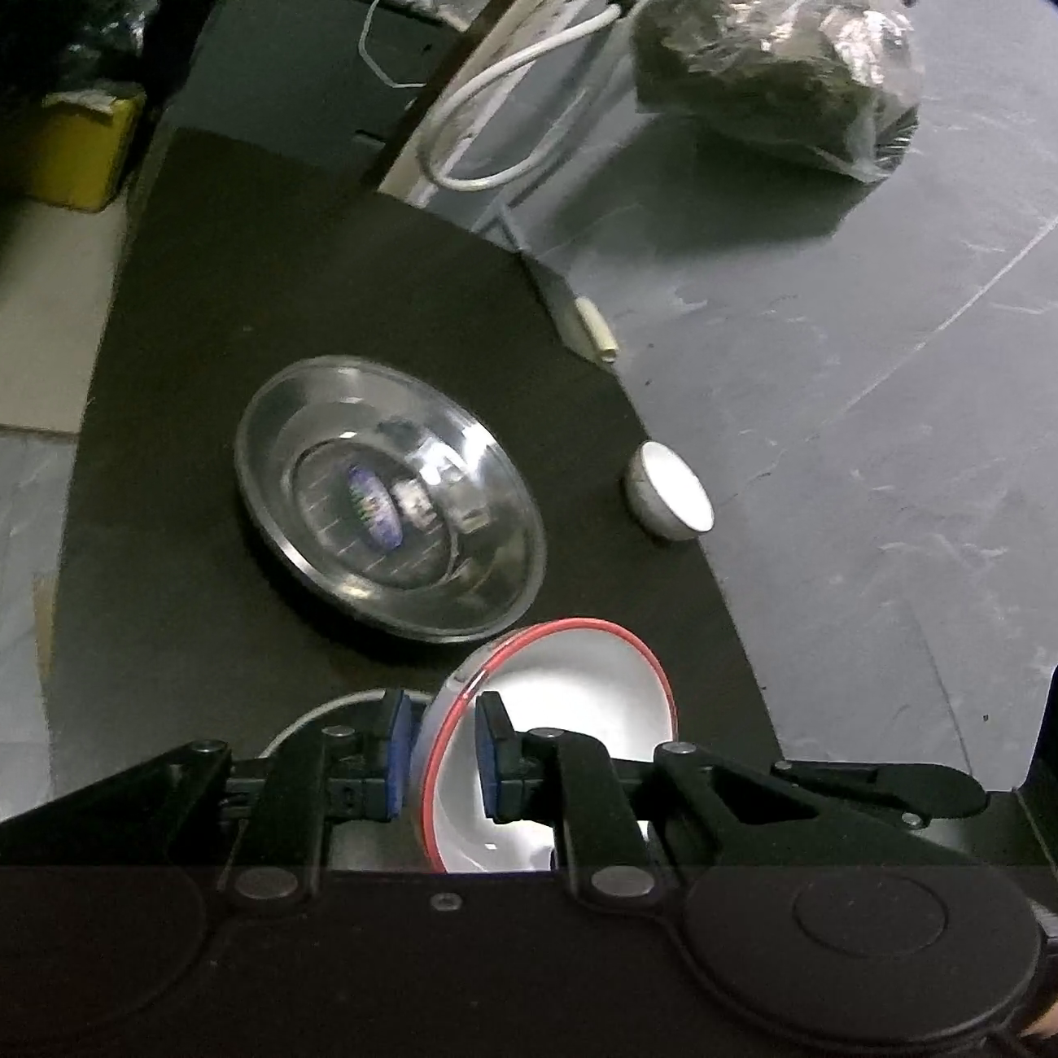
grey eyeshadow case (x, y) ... grey eyeshadow case not visible
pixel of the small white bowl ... (670, 501)
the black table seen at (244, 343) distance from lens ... 32 centimetres
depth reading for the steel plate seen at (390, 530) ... 30 centimetres
